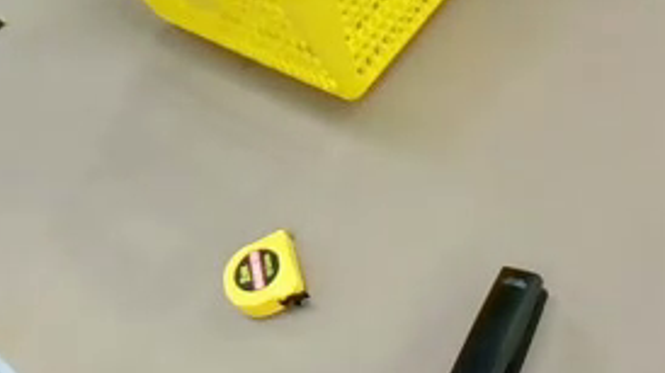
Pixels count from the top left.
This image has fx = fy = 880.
If the picture were rotated 270 degrees clockwise, would the black stapler appear below or above the tape measure?
Answer: Above
Would moving the tape measure rightward in the camera view bring it horizontally closer to the black stapler?
Answer: Yes
If this image loads line by line from the bottom up, which of the tape measure or the black stapler appears on screen first?
Answer: The black stapler
